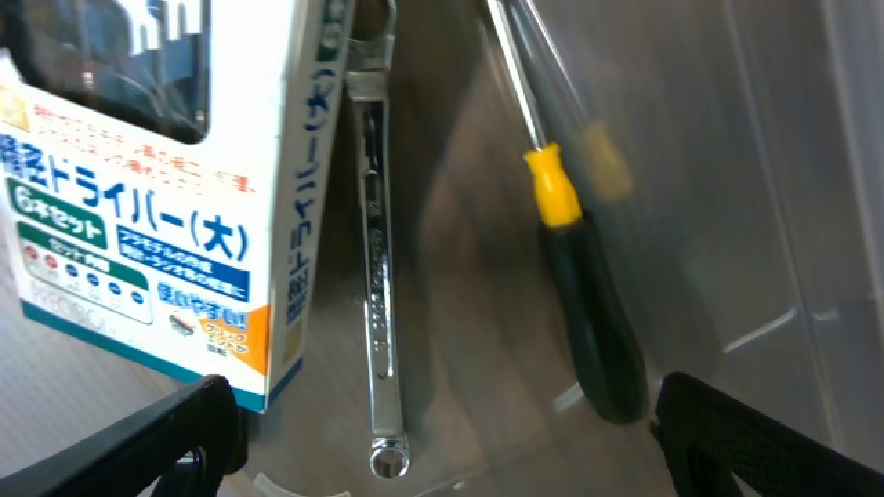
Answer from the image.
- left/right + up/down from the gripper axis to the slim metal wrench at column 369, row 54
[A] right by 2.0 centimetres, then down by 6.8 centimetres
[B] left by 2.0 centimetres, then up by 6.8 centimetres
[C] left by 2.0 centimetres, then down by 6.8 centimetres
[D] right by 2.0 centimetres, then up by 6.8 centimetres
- [B]
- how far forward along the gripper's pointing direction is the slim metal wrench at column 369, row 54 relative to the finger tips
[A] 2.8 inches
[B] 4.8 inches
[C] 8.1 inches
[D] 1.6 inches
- [A]
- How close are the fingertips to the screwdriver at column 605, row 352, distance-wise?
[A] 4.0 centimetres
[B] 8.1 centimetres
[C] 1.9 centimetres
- [B]
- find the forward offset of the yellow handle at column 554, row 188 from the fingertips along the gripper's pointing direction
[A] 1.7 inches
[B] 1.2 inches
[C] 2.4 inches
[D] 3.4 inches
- [C]
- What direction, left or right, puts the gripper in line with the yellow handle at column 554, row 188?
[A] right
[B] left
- [A]
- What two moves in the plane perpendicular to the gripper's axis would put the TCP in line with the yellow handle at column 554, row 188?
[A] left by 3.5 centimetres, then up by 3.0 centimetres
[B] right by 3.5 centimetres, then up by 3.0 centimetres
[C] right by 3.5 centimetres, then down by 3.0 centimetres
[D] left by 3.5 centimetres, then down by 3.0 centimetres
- [B]
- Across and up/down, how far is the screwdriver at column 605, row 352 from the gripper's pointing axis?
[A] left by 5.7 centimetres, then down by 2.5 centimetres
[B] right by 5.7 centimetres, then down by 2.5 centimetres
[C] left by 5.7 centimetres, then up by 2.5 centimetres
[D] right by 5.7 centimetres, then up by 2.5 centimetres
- [B]
